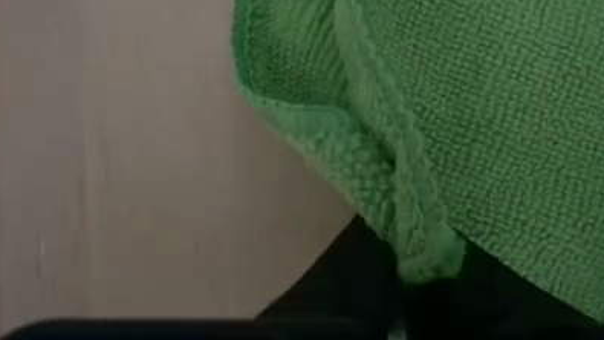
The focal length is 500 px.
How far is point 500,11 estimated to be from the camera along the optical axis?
0.099 metres

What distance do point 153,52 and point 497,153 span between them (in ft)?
0.239

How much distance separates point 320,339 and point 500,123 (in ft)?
0.261

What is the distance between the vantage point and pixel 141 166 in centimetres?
9.9

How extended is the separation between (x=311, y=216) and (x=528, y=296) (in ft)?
0.154

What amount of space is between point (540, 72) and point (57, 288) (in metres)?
0.106

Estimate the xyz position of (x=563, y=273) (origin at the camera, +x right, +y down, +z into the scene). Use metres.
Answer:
(0.055, 0.022, 0.100)

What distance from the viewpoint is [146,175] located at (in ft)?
0.324

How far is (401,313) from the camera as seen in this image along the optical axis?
0.309 feet

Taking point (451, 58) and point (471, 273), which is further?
point (451, 58)

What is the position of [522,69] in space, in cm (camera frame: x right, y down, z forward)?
(4.7, -2.1, 10.0)

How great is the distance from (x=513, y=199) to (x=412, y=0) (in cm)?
4.7

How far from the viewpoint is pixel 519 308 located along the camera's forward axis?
0.059 m

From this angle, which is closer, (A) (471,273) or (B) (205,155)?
(A) (471,273)

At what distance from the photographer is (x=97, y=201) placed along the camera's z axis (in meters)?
0.099

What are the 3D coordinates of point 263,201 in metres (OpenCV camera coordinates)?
(-0.007, 0.006, 0.099)

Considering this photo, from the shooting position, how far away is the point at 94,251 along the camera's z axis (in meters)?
0.100

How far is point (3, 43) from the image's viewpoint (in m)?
0.100

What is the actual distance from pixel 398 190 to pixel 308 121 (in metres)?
0.022

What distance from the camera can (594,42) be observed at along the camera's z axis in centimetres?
10.0

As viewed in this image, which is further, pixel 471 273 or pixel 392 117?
pixel 392 117
